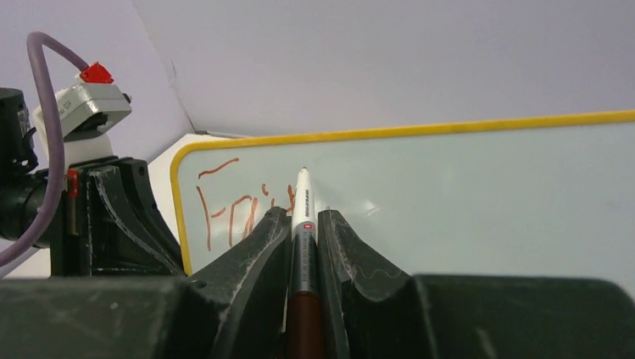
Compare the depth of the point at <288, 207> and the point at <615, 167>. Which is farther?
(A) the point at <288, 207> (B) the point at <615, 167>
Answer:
(A)
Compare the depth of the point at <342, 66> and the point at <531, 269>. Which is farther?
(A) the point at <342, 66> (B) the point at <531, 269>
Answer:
(A)
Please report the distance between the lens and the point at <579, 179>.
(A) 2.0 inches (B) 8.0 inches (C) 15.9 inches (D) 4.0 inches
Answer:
(B)
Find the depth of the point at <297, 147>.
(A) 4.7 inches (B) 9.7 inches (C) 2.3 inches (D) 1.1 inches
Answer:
(B)
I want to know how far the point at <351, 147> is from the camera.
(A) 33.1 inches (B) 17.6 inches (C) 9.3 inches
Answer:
(C)
